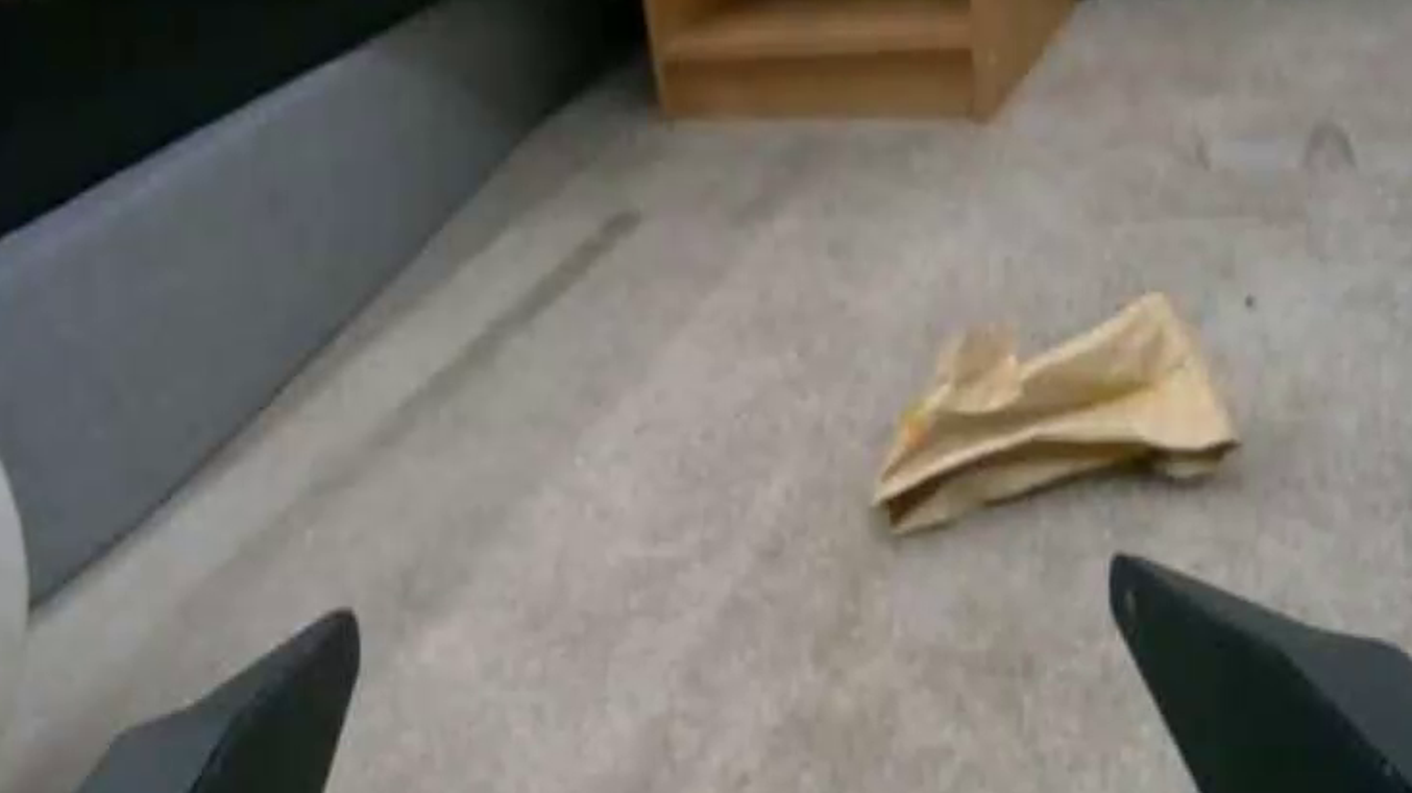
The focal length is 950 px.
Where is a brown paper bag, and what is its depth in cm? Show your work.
Location: (1005, 425)
Edges: (897, 444), (1211, 378)
Size in pixels = √((1211 - 897)² + (444 - 378)²) = 321 px
True size ≈ 16.9 cm
Depth = focal length × true size / size in pixels = 950 × 16.9 / 321 = 50.0 cm
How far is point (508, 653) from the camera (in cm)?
54.6
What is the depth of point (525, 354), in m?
0.811
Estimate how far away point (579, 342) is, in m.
0.803
